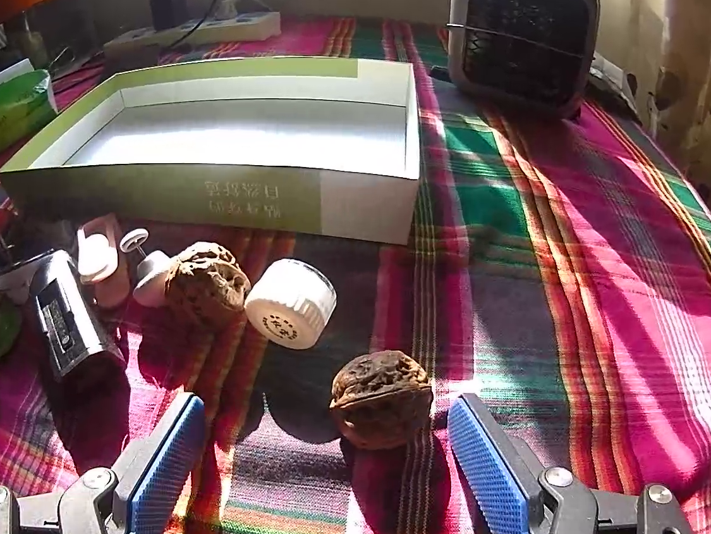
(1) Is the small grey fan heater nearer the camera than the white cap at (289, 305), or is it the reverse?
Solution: white cap
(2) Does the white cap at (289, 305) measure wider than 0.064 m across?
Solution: No
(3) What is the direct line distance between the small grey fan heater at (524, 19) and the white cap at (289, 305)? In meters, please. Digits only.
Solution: 0.276
